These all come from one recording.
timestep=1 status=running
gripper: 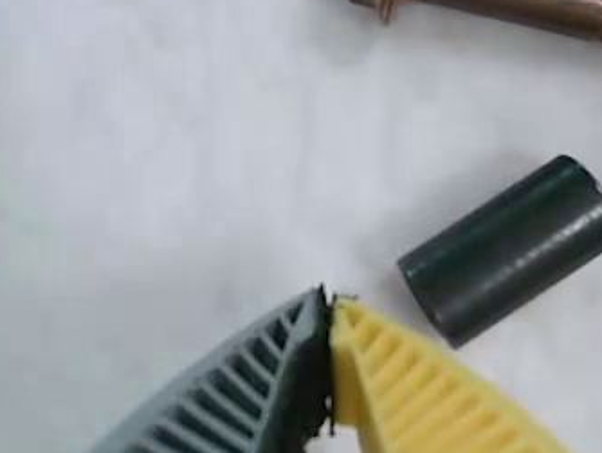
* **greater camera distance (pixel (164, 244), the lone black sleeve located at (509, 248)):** pixel (164, 244)
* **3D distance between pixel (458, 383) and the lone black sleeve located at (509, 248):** 1.3 inches
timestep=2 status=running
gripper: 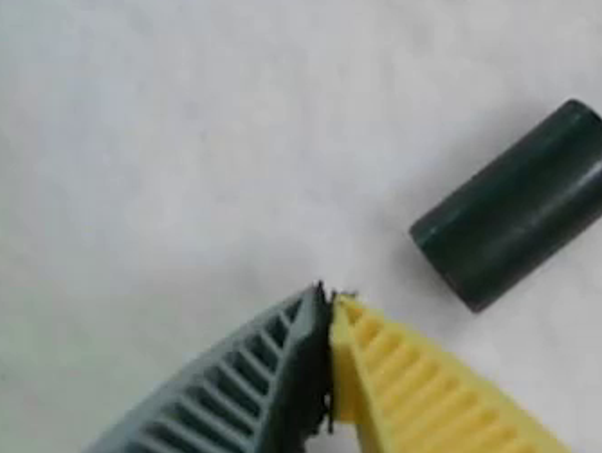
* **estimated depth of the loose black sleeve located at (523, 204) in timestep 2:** 5.3 inches
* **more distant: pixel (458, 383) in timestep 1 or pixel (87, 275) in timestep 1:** pixel (87, 275) in timestep 1
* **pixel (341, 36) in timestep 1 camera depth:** 6.0 inches
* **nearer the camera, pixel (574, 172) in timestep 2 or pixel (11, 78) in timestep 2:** pixel (574, 172) in timestep 2
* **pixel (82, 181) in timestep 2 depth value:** 6.5 inches
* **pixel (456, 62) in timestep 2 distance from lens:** 5.9 inches
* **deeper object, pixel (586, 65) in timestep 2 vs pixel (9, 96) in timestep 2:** pixel (9, 96) in timestep 2
